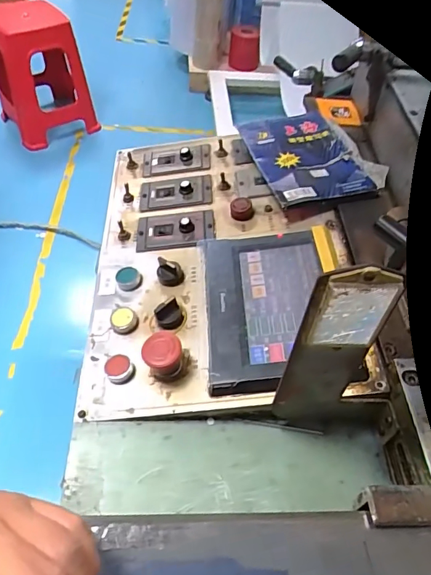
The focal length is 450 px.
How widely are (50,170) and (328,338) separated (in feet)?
6.900

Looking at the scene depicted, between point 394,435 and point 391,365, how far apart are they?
6.3cm

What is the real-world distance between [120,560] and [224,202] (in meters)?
0.450

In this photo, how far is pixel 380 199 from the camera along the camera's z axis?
0.568 metres

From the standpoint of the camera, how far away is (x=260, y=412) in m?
0.438

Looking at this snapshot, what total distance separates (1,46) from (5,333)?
3.891ft

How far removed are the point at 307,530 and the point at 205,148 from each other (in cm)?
56.4

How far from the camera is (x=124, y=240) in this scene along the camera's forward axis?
0.583m

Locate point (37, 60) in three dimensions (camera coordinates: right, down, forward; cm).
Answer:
(-86.3, -110.3, 219.0)

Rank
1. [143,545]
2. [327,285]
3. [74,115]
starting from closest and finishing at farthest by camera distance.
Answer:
1. [143,545]
2. [327,285]
3. [74,115]

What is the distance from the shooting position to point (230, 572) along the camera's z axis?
0.774 feet

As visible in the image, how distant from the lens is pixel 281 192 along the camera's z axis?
55.5 cm

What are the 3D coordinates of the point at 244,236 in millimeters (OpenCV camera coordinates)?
(36, -64, 557)

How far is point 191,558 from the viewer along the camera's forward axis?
240 mm

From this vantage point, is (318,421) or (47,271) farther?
(47,271)

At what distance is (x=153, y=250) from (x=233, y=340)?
180 millimetres

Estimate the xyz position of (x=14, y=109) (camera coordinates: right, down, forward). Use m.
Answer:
(-0.985, -0.870, 2.207)

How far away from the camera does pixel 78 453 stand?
0.425 meters

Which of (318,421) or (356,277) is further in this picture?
(318,421)

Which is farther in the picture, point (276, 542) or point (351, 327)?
point (351, 327)

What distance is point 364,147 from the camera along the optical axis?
0.652m

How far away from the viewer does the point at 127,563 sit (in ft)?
0.773

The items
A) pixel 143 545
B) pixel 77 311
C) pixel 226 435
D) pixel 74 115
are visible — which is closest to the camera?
pixel 143 545
